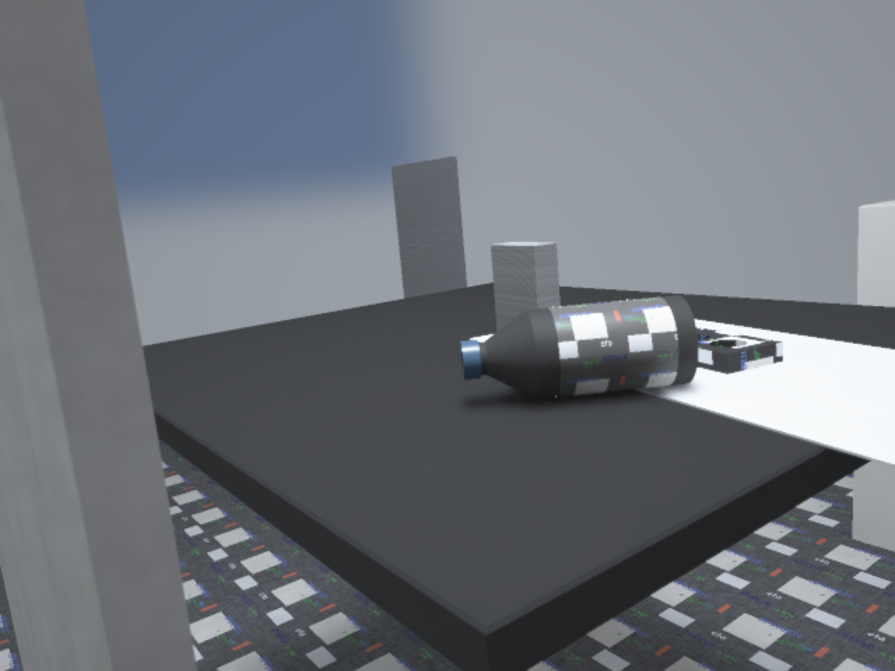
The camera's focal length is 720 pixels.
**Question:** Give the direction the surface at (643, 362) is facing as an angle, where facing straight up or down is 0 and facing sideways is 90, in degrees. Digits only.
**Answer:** 78

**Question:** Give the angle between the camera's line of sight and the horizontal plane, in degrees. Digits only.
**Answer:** 11

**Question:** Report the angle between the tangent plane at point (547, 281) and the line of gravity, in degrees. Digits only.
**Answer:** 0

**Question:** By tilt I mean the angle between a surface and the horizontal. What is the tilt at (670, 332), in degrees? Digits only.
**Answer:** 66

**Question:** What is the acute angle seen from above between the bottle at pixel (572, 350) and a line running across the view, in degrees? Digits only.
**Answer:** 3

